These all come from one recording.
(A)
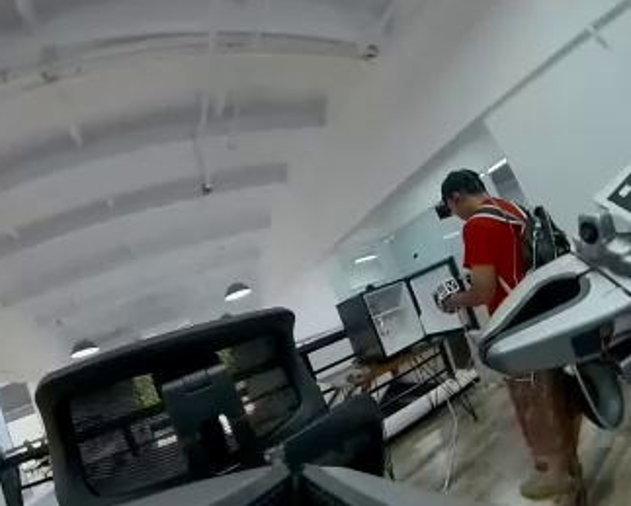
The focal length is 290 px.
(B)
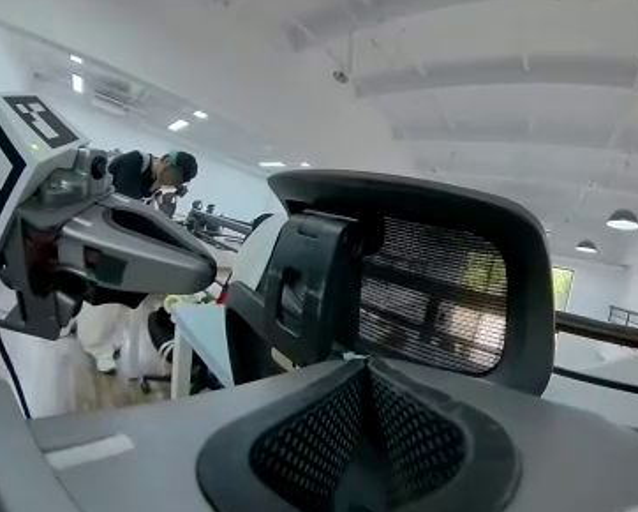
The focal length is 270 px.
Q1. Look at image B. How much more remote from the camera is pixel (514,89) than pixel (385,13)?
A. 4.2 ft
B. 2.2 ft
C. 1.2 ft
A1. C

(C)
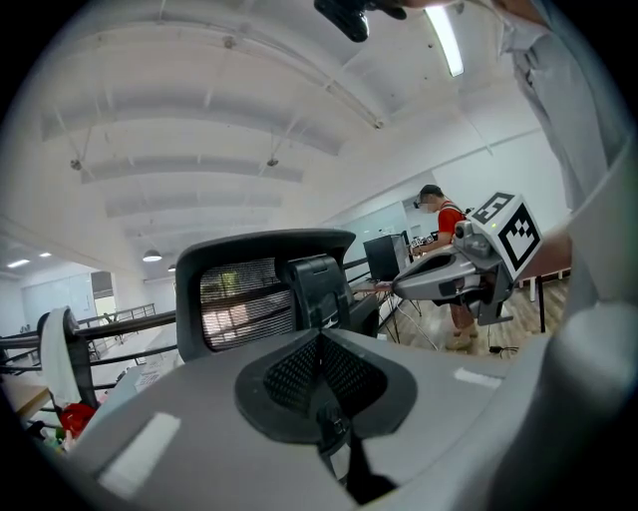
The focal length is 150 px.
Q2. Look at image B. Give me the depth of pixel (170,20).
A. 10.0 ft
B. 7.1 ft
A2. B

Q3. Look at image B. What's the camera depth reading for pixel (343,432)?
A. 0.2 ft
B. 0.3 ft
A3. B

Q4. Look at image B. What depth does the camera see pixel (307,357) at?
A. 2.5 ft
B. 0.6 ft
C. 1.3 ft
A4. B

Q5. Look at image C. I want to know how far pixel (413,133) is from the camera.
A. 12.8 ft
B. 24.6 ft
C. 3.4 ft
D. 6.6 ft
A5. D

